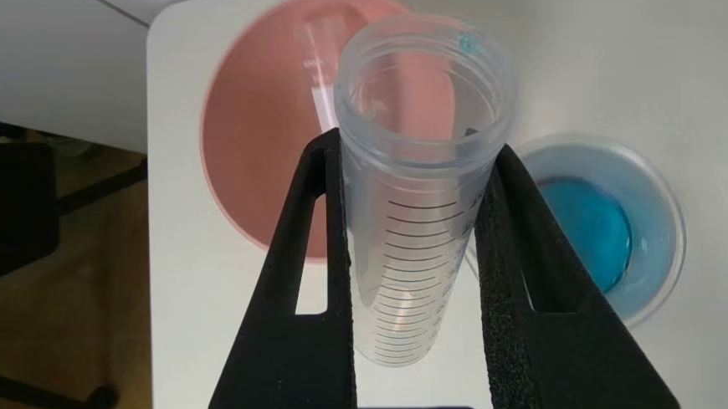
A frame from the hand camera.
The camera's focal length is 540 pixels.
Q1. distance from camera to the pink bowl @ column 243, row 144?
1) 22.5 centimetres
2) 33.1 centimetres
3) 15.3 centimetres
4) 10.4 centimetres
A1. 2) 33.1 centimetres

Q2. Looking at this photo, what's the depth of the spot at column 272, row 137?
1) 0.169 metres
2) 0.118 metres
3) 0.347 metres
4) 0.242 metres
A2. 3) 0.347 metres

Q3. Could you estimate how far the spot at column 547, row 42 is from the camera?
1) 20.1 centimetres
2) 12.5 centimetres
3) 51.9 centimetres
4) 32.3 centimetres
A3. 4) 32.3 centimetres

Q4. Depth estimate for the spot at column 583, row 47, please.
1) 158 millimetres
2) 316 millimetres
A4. 2) 316 millimetres

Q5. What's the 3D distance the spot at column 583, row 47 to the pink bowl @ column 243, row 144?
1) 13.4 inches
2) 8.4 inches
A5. 2) 8.4 inches

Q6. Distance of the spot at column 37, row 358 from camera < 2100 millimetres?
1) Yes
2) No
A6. 1) Yes

